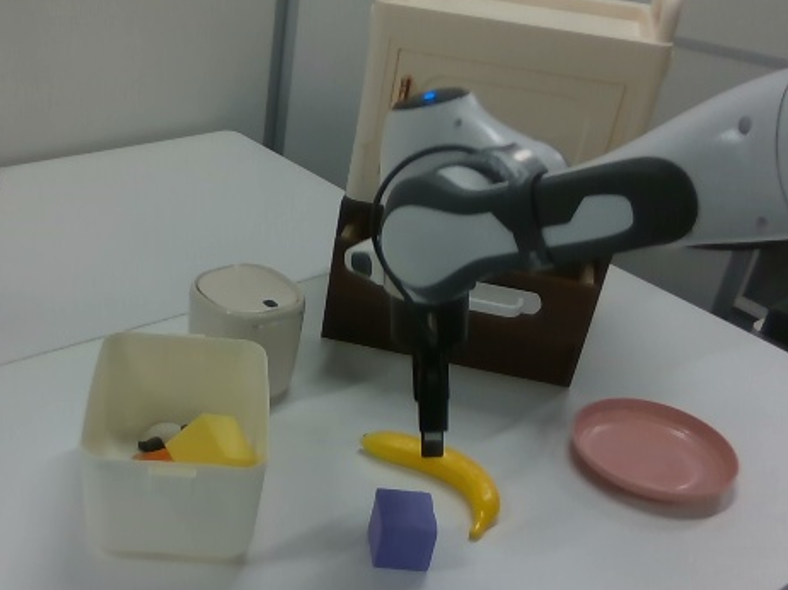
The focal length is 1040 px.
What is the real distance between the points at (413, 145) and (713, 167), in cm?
27.9
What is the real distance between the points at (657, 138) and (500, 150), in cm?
17.7
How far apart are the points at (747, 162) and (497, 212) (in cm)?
16.8
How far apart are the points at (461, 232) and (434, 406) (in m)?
0.24
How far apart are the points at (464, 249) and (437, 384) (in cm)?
21.3
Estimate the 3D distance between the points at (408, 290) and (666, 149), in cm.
31.2
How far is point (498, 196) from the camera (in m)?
0.75
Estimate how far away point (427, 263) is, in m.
0.80
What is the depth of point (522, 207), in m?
0.74
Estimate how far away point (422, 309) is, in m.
0.97
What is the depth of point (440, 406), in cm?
97.7
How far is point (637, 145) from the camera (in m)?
0.70
